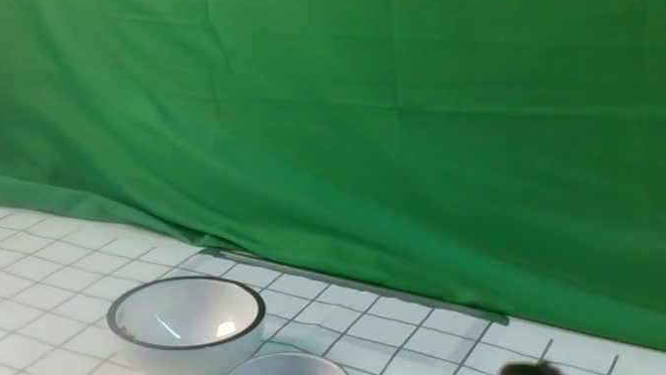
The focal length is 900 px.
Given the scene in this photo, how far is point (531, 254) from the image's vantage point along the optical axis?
74.0 centimetres

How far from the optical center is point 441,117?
0.74 meters

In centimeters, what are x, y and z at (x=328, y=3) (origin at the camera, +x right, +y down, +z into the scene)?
(-0.4, -15.7, 76.7)

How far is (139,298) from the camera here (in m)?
0.67

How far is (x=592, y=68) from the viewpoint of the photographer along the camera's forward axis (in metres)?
0.68

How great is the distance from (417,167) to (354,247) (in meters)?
0.10

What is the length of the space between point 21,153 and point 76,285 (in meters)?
0.24

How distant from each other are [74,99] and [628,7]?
54.9 centimetres

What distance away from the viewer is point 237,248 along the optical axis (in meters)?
0.87

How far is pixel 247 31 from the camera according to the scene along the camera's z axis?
813mm

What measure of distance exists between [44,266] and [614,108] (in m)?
0.53

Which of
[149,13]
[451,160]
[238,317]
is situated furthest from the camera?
[149,13]

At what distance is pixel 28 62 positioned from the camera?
0.94m

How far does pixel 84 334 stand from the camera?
72.3 cm

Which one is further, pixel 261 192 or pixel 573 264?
pixel 261 192

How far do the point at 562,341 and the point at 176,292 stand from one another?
303 mm

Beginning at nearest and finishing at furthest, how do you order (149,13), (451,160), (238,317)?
(238,317), (451,160), (149,13)

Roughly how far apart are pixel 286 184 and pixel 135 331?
0.23m

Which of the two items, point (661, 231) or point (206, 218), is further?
point (206, 218)

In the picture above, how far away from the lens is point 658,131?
67.1 centimetres

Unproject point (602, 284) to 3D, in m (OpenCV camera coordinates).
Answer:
(0.210, 0.076, 0.716)

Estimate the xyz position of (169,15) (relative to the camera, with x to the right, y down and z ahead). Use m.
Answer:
(-0.156, -0.164, 0.850)
